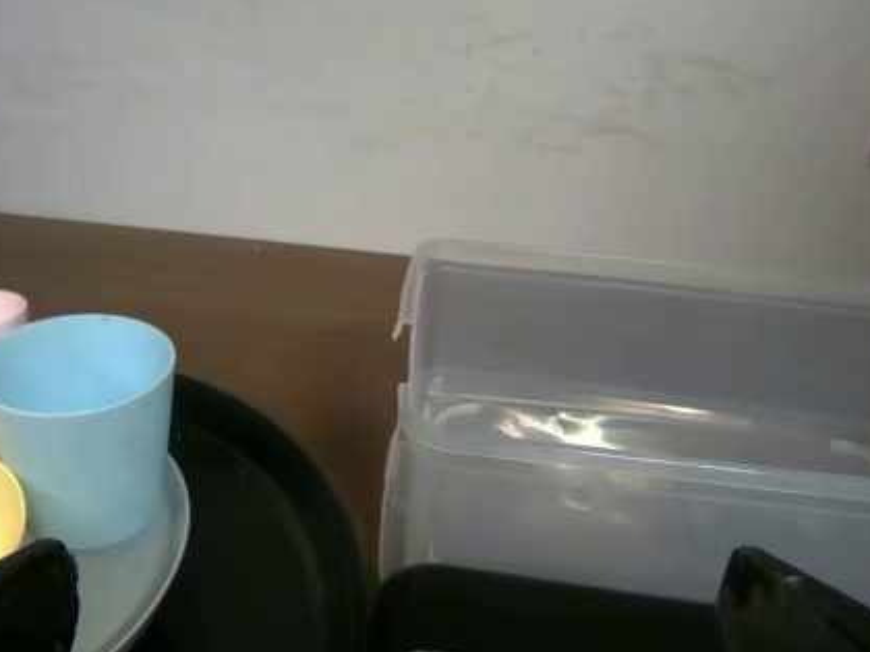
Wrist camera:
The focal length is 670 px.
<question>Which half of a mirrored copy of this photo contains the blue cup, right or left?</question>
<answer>right</answer>
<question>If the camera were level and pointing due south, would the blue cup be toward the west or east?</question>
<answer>east</answer>
